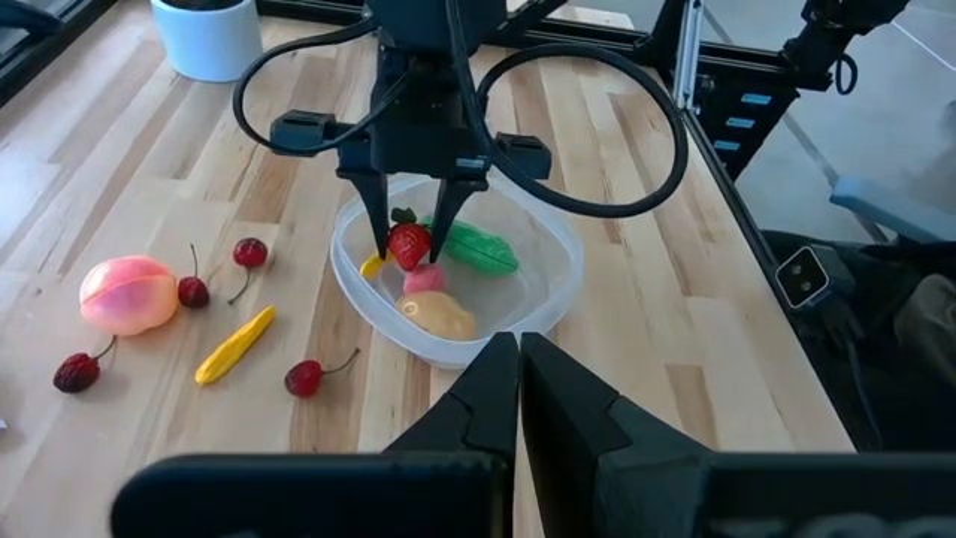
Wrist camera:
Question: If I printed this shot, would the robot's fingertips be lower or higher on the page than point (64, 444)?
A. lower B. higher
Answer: B

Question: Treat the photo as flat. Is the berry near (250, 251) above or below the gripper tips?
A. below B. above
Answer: B

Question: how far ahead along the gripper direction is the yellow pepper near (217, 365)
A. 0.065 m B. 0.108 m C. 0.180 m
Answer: C

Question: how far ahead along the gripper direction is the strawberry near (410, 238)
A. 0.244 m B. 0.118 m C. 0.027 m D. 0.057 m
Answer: A

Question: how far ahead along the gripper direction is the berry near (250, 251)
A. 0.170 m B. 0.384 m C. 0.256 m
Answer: C

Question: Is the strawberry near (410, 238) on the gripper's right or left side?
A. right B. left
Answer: B

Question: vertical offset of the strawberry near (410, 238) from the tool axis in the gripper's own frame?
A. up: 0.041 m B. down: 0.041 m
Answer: B

